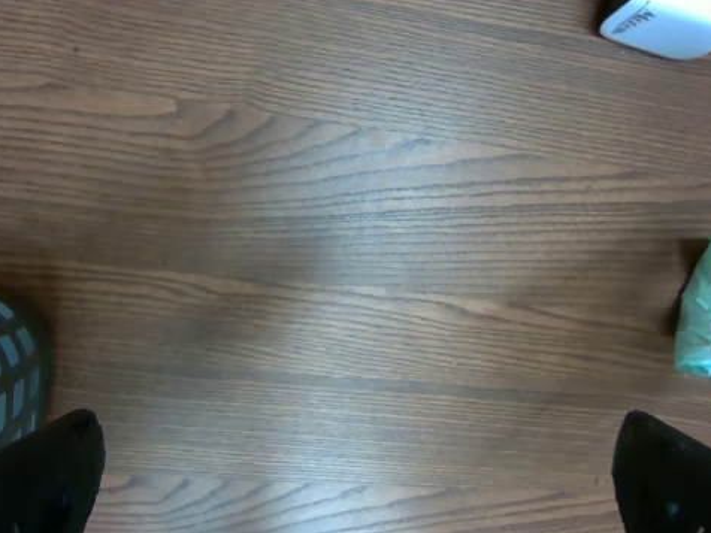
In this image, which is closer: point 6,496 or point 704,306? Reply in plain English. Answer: Point 6,496 is nearer the lens.
